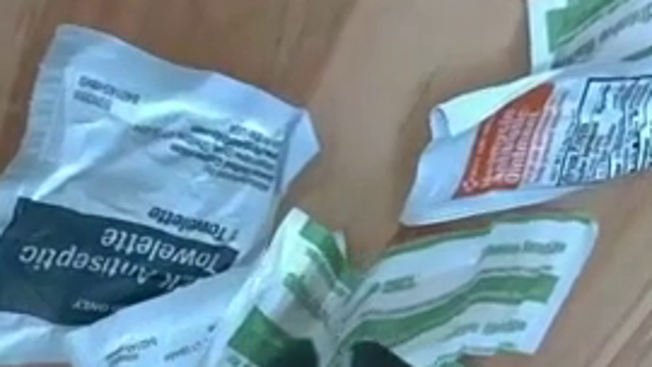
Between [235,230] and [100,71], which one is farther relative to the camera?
[235,230]

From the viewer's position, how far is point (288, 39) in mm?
116

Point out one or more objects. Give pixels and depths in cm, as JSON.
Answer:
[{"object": "crumpled green-and-white packet", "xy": [421, 298], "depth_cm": 15.1}]

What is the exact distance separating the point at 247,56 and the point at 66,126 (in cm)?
2.9

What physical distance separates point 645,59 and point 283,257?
7.6 centimetres

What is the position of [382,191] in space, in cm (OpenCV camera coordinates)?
(1.0, 0.2, 13.7)

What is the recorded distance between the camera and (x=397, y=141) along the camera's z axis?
13.4 cm

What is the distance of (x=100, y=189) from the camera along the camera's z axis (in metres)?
0.106

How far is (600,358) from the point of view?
0.641 feet

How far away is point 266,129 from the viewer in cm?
11.1

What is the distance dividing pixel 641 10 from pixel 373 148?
0.054 metres

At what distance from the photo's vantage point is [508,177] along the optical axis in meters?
0.148

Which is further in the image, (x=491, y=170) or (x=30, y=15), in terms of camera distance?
(x=491, y=170)

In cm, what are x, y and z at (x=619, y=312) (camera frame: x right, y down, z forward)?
(7.0, 3.1, 19.0)

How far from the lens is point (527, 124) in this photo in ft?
0.467

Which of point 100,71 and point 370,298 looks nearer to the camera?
point 100,71

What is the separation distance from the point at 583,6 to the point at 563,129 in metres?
0.022

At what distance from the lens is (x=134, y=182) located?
0.354 feet
